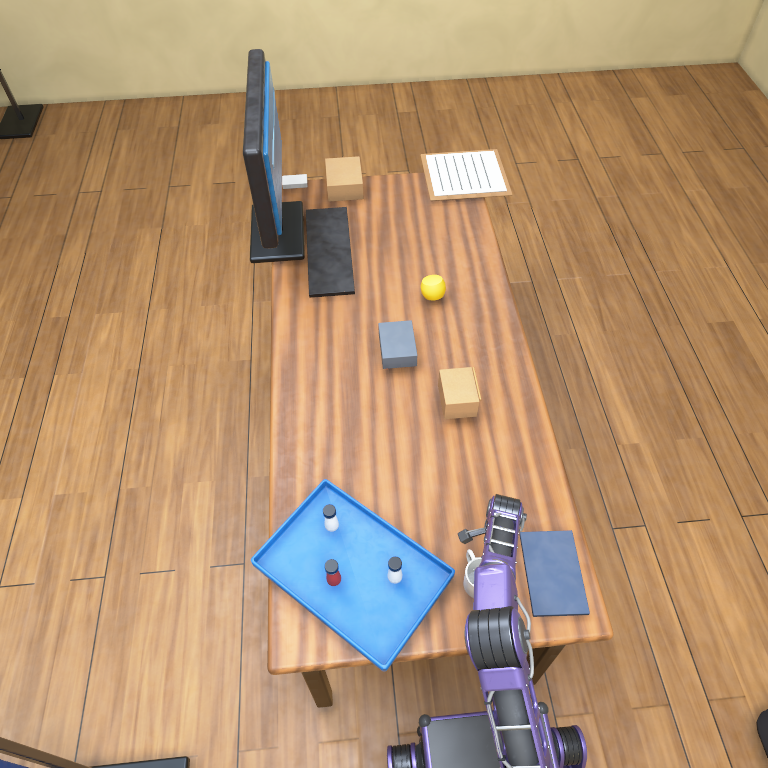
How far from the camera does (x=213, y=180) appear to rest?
12.783 ft

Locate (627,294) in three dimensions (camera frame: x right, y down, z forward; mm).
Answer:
(1230, -452, 3303)

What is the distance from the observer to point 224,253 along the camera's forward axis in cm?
351.5

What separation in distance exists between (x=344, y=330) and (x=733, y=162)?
3.077 meters

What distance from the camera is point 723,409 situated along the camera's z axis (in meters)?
2.881

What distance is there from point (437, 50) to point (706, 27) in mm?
1834

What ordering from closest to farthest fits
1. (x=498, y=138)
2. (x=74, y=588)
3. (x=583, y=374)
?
(x=74, y=588) → (x=583, y=374) → (x=498, y=138)

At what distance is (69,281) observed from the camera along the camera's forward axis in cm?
340.0

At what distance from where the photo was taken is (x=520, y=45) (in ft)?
14.448

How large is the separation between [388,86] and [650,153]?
1794 mm

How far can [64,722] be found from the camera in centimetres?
216.5

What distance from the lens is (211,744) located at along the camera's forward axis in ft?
6.964

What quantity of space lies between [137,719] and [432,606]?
121.8 cm

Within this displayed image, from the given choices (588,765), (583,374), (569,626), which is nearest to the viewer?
(569,626)

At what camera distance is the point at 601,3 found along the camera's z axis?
4.234 m

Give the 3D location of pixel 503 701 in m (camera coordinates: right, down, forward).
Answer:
(0.196, 0.520, 1.072)

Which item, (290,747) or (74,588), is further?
(74,588)

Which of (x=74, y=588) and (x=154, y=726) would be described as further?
(x=74, y=588)

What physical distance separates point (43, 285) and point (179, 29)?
193.0 centimetres

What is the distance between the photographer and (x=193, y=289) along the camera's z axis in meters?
3.356

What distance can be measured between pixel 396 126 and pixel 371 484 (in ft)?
10.056

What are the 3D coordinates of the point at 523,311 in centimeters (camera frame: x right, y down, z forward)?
(69.1, -35.9, 324.1)

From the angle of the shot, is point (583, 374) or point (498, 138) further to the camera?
point (498, 138)
